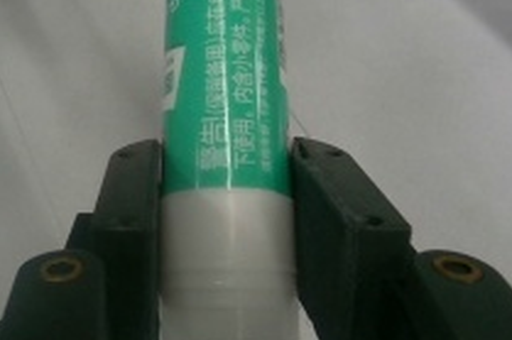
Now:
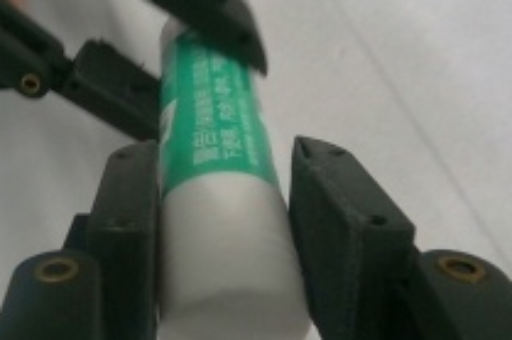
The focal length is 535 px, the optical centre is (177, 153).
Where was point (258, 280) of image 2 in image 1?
moved
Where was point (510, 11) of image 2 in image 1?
[361, 3]
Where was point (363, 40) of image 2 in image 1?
hidden
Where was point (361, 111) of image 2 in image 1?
hidden
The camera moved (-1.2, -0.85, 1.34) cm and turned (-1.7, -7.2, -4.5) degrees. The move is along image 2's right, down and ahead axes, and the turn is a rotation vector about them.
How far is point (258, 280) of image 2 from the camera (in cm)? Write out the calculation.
Match in image 1: it moved, so can't triangulate
Depth ≈ 7.8 cm
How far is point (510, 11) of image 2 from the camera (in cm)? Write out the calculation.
Match in image 1: (361, 3)
Lens distortion: small
Without the rotation = (361, 3) rotated by (1.7, 7.2, 4.5) degrees = (455, -4)
Parallax in x = 455 - 510 = -55 px
Pixels from centre = 455 - 177 = 278 px
Depth = (focal length · move right - pixels from centre · move ahead) / parallax = (535 · (-1.2) - 278 · 1.34) / (-55) = (-642 - 372.52) / (-55) = -1014.52 / (-55) = 18.4 cm
